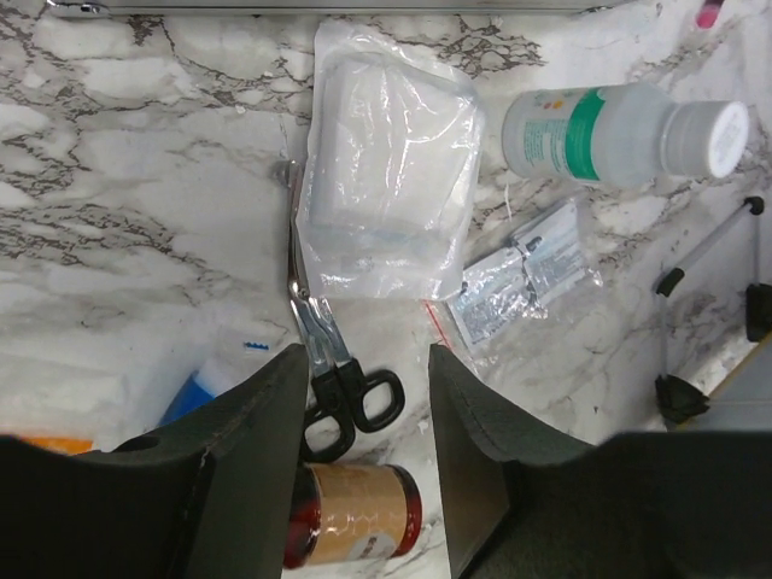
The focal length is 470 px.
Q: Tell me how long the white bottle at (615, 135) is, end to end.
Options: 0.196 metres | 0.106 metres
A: 0.106 metres
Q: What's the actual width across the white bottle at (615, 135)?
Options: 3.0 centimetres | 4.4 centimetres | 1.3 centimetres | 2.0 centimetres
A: 4.4 centimetres
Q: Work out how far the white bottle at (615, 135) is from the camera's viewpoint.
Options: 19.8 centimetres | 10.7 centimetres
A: 19.8 centimetres
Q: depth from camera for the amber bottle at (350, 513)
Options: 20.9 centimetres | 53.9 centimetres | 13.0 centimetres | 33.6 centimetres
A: 20.9 centimetres
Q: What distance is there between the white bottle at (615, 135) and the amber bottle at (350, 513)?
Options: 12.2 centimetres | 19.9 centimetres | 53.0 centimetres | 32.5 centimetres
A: 19.9 centimetres
